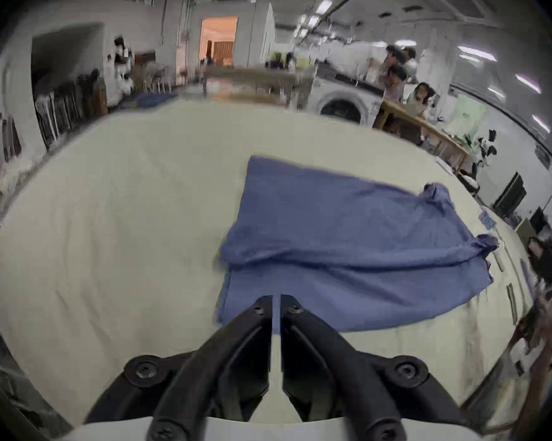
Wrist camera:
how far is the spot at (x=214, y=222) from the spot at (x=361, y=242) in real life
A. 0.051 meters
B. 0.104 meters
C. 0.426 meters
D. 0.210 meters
D. 0.210 meters
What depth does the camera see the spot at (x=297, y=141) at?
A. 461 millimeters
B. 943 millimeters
A. 461 millimeters
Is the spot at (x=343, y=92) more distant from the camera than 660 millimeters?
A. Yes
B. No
A. Yes
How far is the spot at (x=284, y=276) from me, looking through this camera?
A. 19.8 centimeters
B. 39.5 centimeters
A. 19.8 centimeters
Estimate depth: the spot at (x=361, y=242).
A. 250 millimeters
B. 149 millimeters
A. 250 millimeters
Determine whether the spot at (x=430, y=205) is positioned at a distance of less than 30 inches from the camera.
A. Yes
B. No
A. Yes
